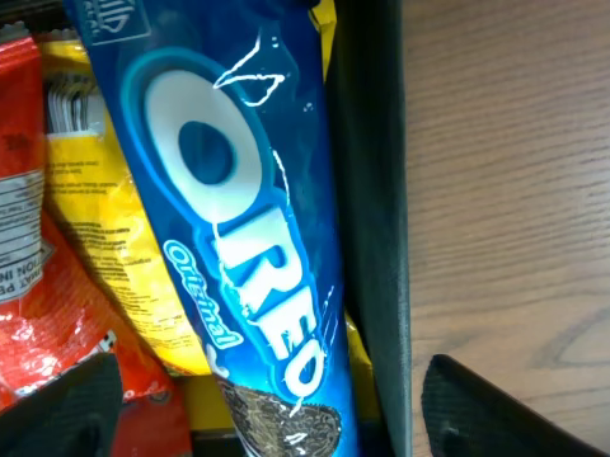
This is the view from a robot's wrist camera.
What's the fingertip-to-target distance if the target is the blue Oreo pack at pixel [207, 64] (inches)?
2.7 in
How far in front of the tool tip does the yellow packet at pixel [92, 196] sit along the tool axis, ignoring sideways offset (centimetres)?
4.2 cm
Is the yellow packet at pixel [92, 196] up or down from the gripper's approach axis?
up
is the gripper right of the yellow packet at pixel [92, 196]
yes
